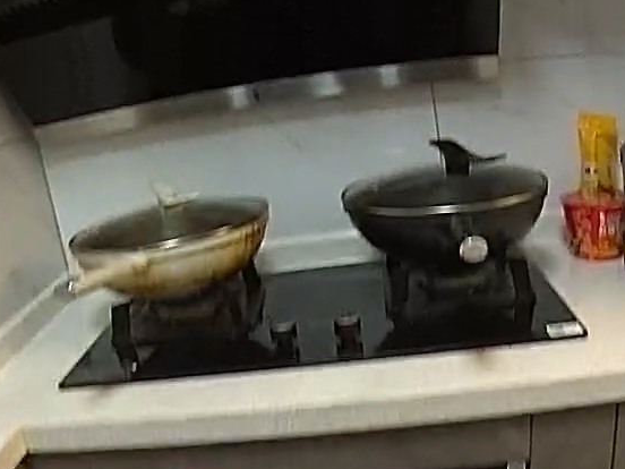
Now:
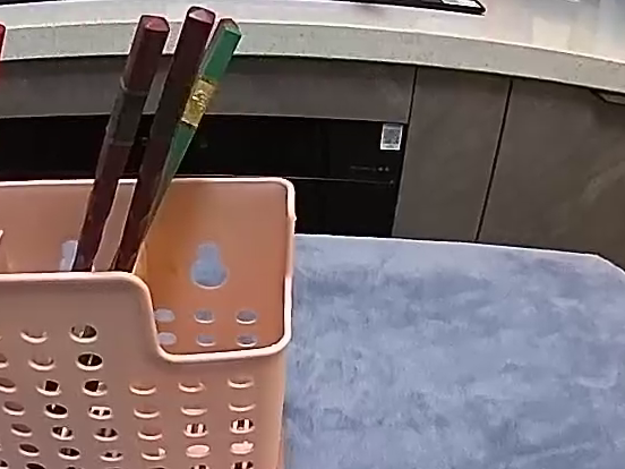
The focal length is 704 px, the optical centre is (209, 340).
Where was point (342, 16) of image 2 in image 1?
[461, 373]
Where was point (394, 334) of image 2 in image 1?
out of view
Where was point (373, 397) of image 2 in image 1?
out of view
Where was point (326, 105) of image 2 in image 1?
[455, 457]
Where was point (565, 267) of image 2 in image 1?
out of view
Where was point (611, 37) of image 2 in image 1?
out of view
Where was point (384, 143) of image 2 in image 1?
out of view
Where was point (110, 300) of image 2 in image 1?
out of view
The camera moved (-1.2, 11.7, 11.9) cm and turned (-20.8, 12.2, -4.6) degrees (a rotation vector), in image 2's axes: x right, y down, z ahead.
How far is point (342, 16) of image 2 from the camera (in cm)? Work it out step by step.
In image 1: (461, 373)
Lens distortion: too large to triangulate
Depth ≈ 73.0 cm
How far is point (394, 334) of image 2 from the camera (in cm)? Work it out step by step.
In image 1: out of view, so can't triangulate
Depth ≈ 42.0 cm
